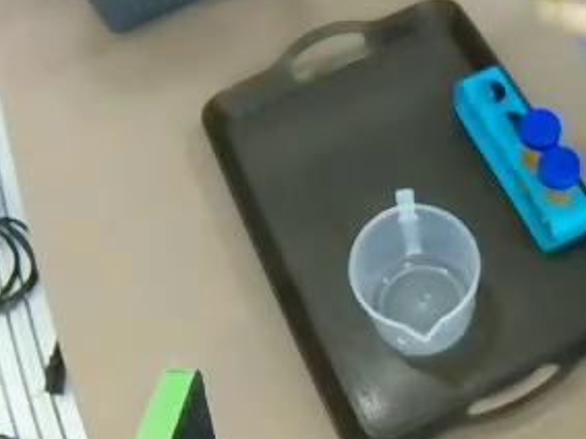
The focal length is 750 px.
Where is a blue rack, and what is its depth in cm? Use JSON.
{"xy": [506, 143], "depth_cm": 64.5}
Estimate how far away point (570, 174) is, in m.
0.565
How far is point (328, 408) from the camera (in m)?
0.584
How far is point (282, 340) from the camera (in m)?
0.645
